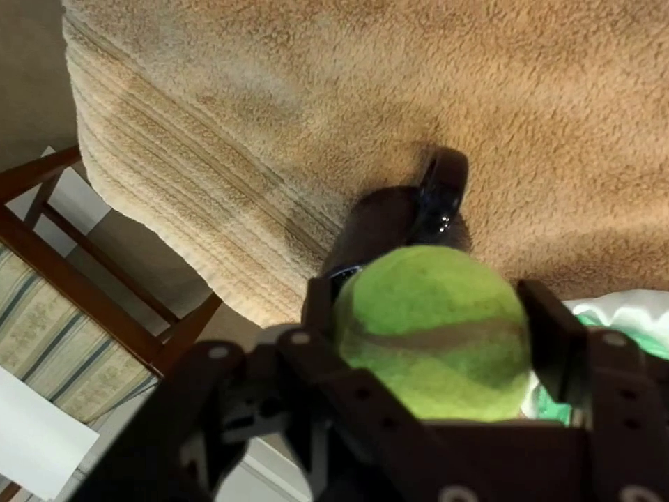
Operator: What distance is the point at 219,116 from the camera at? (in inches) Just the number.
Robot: 12.4
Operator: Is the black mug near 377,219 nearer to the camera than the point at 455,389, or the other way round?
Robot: point at 455,389
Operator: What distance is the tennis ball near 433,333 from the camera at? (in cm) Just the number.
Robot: 14.2
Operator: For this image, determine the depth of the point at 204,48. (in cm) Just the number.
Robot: 29.4
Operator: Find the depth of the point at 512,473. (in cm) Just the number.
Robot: 8.4
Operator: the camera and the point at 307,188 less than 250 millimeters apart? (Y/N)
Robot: N
